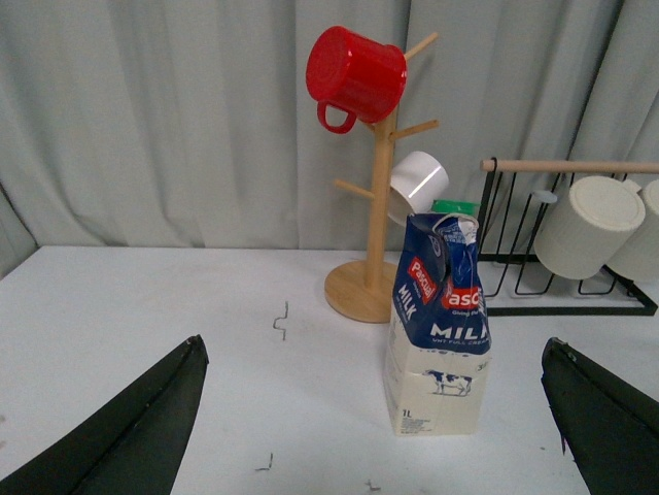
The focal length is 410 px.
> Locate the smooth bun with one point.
no smooth bun visible
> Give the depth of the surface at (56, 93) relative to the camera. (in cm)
about 48.3 cm
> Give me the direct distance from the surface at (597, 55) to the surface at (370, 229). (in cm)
about 33.7 cm
